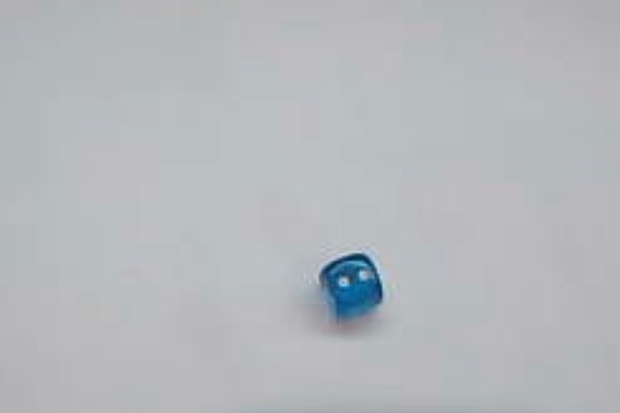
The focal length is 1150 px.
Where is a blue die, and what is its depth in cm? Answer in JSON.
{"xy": [350, 282], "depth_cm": 25.7}
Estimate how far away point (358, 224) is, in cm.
27.5
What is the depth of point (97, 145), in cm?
27.9
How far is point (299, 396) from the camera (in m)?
0.260
